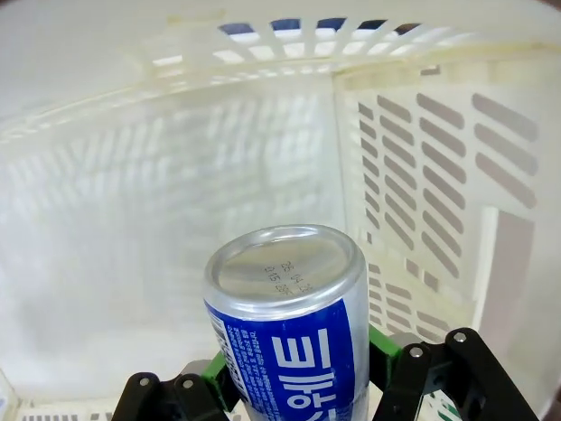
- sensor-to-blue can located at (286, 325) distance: 82 mm
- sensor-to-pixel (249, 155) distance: 219 mm
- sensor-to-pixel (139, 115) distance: 193 mm
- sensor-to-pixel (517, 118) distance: 89 mm
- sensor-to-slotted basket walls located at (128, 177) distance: 202 mm
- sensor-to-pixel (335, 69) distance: 195 mm
